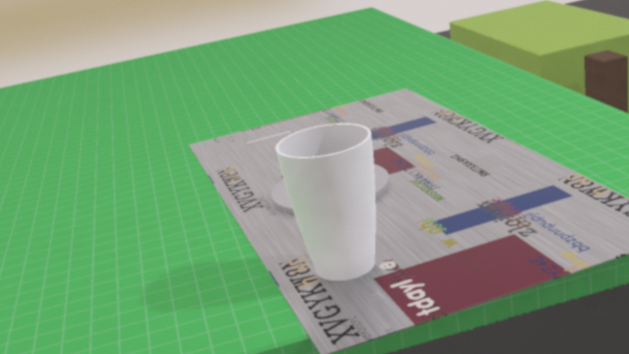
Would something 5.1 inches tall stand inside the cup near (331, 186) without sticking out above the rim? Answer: no
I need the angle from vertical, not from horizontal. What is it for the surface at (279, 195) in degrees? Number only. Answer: 90
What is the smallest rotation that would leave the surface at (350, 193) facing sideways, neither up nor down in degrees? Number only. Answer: 5
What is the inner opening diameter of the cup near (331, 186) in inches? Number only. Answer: 2.2
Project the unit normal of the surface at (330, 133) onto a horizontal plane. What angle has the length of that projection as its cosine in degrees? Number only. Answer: 2
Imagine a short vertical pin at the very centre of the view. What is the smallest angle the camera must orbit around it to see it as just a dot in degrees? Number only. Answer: 69
